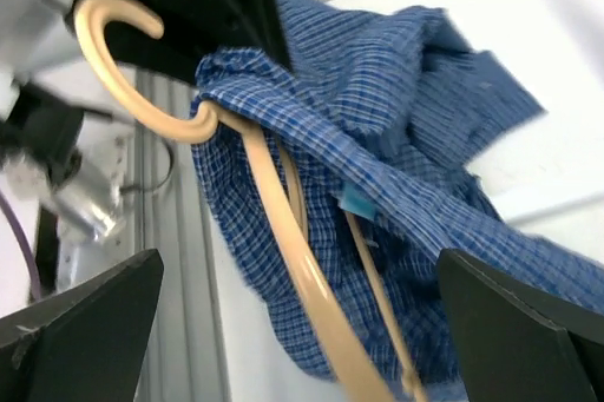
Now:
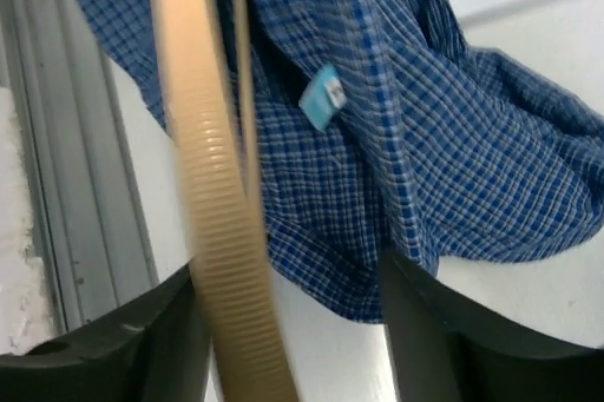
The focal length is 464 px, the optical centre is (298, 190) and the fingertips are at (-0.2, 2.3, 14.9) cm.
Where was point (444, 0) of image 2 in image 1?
[486, 200]
